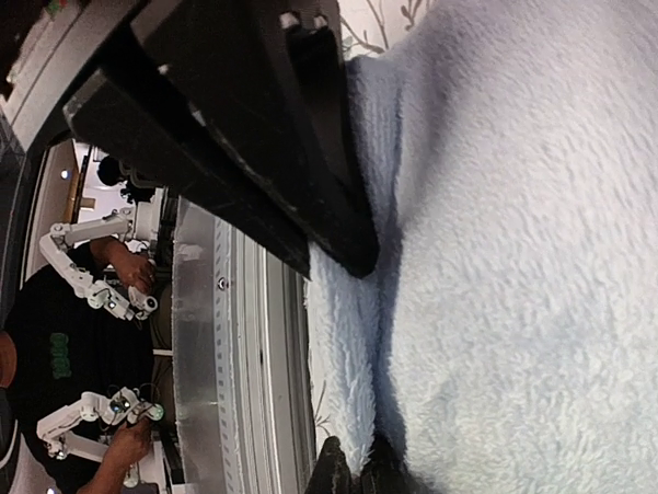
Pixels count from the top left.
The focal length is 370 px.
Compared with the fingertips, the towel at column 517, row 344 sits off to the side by 26 mm right.
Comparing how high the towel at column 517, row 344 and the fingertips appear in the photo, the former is higher.
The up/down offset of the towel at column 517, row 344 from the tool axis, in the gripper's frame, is 50 mm up.
